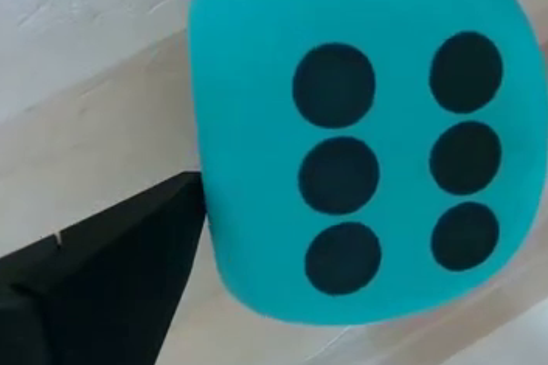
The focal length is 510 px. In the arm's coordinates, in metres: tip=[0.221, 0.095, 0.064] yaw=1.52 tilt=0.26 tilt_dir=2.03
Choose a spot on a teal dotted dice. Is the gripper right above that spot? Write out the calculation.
Teal dotted dice: at (371, 145)
Going straight down, the gripper lands at: (383, 187)
Error right in the image ≈ -0.003 m
Error up in the image ≈ 0.010 m
Image right, in the arm's axes = (cos(yaw), sin(yaw)) = (cos(1.52), sin(1.52)) = (0.051, 0.999)
Image up, in the arm's axes = (-sin(yaw), cos(yaw)) = (-0.999, 0.051)
Move = error right * image right + error up * image up = -0.003 * (0.051, 0.999) + 0.010 * (-0.999, 0.051) = (-0.010, -0.002) m
New position = tip + move = (0.221, 0.095) + (-0.010, -0.002) = (0.211, 0.093) m
Distance to move = sqrt((-0.010)^2 + (-0.002)^2) = 0.010 m
Lined up (within 0.02 m)? 0.010 < 0.02, so yes
